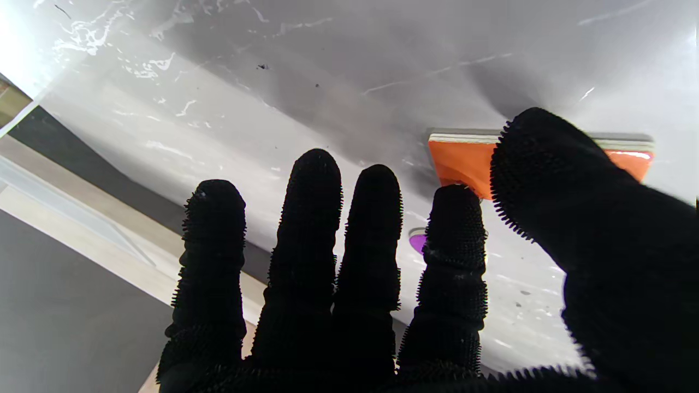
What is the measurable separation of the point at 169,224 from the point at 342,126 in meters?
0.507

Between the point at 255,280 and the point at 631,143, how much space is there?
51.0 centimetres

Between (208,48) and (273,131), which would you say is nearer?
(208,48)

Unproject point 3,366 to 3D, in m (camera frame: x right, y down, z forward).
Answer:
(-0.461, 0.225, 0.390)

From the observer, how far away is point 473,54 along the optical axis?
6.8 cm

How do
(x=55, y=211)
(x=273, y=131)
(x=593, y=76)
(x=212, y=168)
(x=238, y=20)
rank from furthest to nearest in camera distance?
(x=55, y=211) → (x=212, y=168) → (x=273, y=131) → (x=238, y=20) → (x=593, y=76)

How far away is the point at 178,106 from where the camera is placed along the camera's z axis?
0.546 feet

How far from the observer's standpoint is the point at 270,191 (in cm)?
22.4

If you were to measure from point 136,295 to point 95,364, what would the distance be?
0.335 ft

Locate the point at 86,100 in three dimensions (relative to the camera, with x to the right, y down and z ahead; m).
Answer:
(-0.204, -0.079, 0.233)

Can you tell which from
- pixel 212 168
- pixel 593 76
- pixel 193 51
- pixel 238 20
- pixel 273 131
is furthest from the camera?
pixel 212 168

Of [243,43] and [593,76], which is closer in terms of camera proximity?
[593,76]

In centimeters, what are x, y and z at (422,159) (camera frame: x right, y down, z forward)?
(2.9, -1.5, 10.9)

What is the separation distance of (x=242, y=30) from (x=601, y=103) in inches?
3.89

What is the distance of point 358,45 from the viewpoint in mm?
80

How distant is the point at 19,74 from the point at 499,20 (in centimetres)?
38.0

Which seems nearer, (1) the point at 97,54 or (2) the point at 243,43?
(2) the point at 243,43

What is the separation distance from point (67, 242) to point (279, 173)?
0.496 metres

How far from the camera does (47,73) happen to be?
220 millimetres

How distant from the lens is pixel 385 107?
95 millimetres

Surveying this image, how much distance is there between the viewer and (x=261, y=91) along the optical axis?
118 mm

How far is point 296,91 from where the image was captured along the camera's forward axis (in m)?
0.109

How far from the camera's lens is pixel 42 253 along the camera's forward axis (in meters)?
0.450
